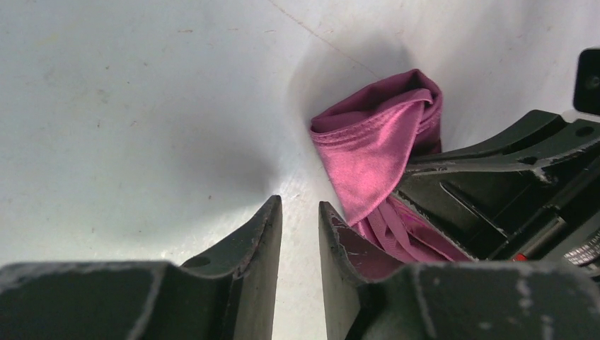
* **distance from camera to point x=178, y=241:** 5in.
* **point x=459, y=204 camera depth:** 7in.
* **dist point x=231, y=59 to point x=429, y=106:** 4in.
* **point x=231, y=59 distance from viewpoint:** 5in.
